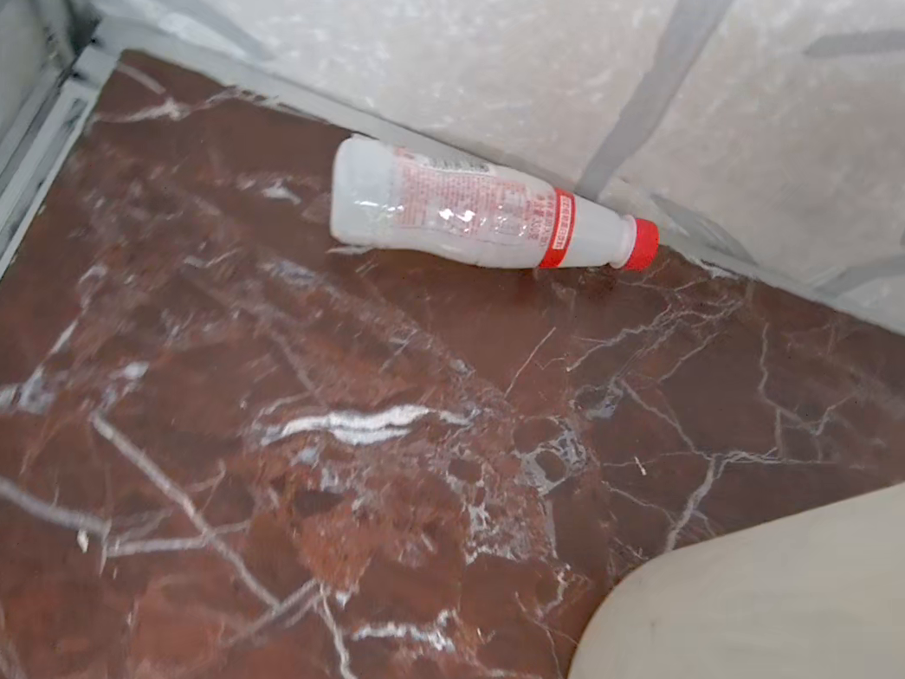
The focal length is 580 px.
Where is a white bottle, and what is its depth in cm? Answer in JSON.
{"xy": [459, 210], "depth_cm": 32.6}
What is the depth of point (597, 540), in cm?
34.5
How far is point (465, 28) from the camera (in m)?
0.35
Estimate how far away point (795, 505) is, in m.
0.37
